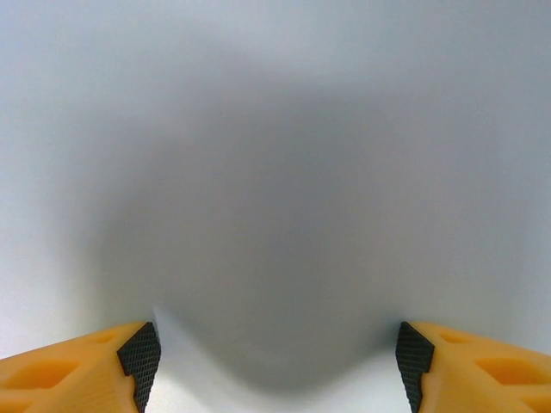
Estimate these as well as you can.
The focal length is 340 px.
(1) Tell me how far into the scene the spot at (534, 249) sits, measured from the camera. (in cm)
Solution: 8.6 cm
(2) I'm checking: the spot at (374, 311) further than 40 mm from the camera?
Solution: yes
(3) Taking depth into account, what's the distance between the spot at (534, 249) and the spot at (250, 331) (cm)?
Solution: 7.7 cm
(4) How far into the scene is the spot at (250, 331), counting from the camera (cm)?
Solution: 9.2 cm
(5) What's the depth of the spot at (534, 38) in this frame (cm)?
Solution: 7.3 cm
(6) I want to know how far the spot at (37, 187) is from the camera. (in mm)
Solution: 81 mm
